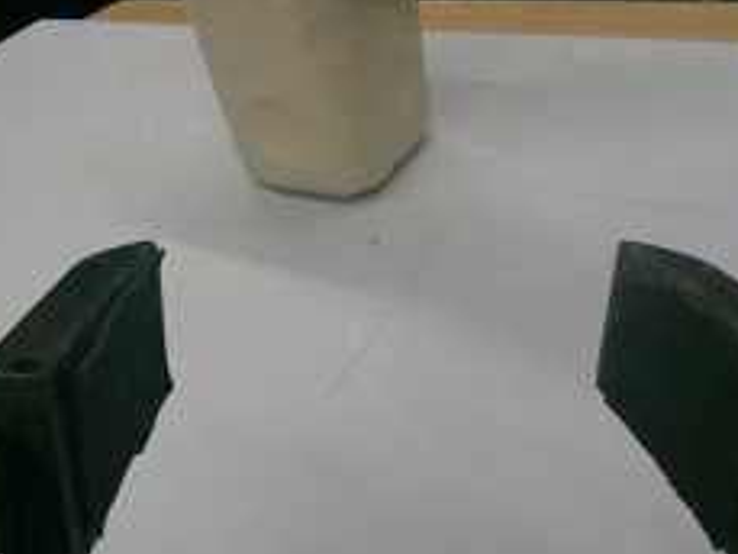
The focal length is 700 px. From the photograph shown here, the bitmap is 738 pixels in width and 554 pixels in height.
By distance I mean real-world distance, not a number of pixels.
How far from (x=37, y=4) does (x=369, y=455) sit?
4.741ft

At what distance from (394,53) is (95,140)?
228 millimetres

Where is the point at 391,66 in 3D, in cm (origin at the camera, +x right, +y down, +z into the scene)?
(0.9, -9.2, 30.6)

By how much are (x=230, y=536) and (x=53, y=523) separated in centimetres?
15.2

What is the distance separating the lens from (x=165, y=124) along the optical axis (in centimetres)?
43.4

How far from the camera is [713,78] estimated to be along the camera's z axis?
35.7 cm

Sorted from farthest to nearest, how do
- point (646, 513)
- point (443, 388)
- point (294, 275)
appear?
1. point (294, 275)
2. point (443, 388)
3. point (646, 513)

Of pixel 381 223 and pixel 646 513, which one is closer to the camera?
pixel 646 513

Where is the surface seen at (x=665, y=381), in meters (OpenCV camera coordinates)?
(0.036, 0.013, 0.089)

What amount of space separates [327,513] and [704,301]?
155 mm

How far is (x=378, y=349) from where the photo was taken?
25.9 centimetres

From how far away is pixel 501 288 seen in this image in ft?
0.89

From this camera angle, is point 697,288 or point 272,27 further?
point 272,27

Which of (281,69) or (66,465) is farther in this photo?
(281,69)

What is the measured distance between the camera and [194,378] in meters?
0.26

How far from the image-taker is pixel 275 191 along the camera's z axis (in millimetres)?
351

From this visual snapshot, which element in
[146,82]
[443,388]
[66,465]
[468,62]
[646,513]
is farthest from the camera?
[146,82]

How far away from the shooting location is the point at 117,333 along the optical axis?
3.17 inches

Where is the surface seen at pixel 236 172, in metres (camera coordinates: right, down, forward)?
(-0.071, -0.056, 0.372)

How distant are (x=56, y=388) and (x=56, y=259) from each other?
303 millimetres

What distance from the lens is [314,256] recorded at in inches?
12.08

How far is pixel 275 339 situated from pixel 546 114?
0.19m

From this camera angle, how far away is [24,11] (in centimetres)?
133.0
